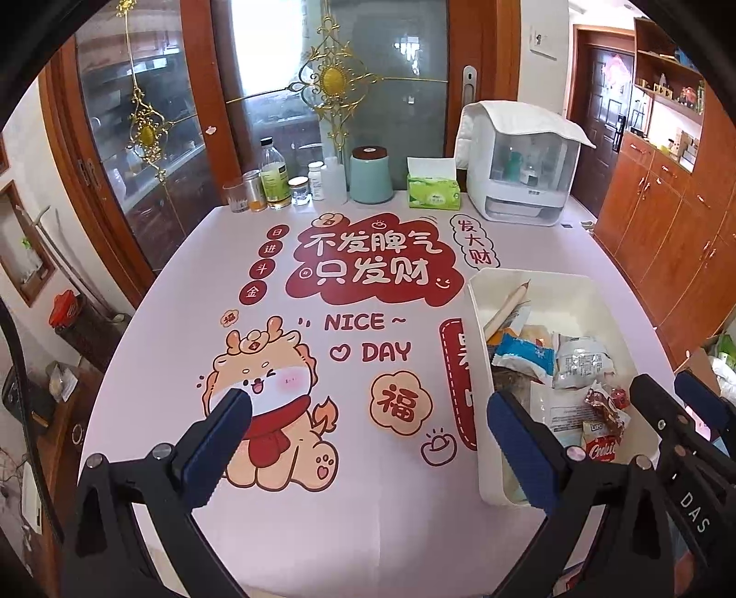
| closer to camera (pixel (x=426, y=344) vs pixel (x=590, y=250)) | pixel (x=426, y=344) |
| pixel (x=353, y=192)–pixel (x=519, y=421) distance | 28 in |
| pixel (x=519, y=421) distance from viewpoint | 3 in |
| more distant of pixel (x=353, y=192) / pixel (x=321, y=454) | pixel (x=353, y=192) |
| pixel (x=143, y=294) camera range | 43 in |
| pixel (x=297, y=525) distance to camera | 10 in |
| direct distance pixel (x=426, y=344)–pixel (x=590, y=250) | 22 in |
